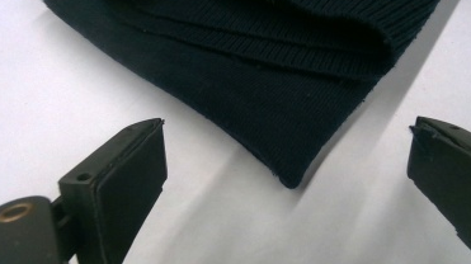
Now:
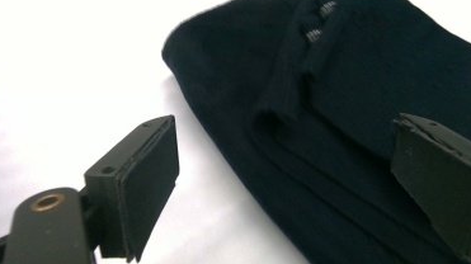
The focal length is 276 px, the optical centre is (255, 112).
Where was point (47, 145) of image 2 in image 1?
out of view
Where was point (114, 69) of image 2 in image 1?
out of view
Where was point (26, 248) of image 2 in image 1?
on the gripper
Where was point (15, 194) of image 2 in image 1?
out of view
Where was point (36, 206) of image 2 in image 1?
on the gripper
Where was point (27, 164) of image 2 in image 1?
out of view
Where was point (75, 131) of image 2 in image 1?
out of view
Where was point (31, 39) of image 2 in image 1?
out of view
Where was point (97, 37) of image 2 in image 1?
out of view
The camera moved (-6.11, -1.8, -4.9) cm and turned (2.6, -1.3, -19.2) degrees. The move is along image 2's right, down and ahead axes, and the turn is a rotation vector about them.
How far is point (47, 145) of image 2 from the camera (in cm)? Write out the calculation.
Same point in image 1: out of view, so can't triangulate
Estimated depth ≈ 17.8 cm
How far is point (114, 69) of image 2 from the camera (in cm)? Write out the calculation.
Same point in image 1: out of view, so can't triangulate
Estimated depth ≈ 21.8 cm
